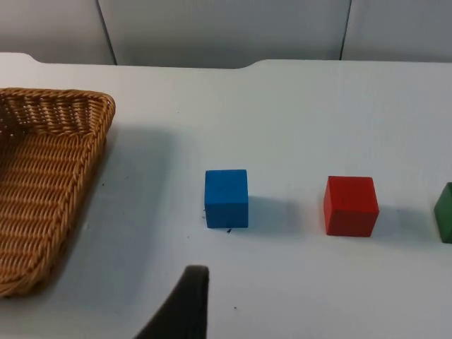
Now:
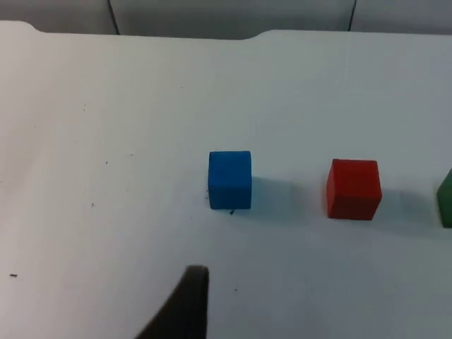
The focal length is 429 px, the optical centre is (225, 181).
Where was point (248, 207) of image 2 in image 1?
[246, 225]
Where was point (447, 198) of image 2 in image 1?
[444, 213]
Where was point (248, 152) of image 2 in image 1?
[244, 171]
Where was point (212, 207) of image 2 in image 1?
[209, 226]
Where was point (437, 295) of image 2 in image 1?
[440, 310]
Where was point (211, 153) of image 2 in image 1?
[207, 172]
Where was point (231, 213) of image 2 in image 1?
[228, 232]
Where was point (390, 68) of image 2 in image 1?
[382, 91]
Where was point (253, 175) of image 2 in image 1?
[250, 194]
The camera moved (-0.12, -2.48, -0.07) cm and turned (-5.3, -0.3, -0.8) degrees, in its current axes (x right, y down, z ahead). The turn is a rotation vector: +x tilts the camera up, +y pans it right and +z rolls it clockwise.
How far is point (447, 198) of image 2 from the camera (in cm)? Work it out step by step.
In image 1: (444, 213)
Lens distortion: small
With the camera's turn undone = (444, 213) rotated by (5.3, 0.3, 0.8) degrees = (446, 176)
Shift in y = 176 - 198 = -22 px
Pixels from centre = 176 - 181 = -5 px
Depth = (focal length * move down - pixels from centre * move ahead) / shift = (429 * (-2.48) - (-5) * (-0.07)) / (-22) = (-1063.92 - 0.35) / (-22) = -1064.27 / (-22) = 48.4 cm
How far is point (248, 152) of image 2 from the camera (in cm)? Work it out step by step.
In image 1: (244, 171)
Lens distortion: small
With the camera's turn undone = (244, 171) rotated by (5.3, 0.3, 0.8) degrees = (247, 131)
Shift in y = 131 - 152 = -21 px
Pixels from centre = 131 - 181 = -50 px
Depth = (focal length * move down - pixels from centre * move ahead) / shift = (429 * (-2.48) - (-50) * (-0.07)) / (-21) = (-1063.92 - 3.5) / (-21) = -1067.42 / (-21) = 50.8 cm
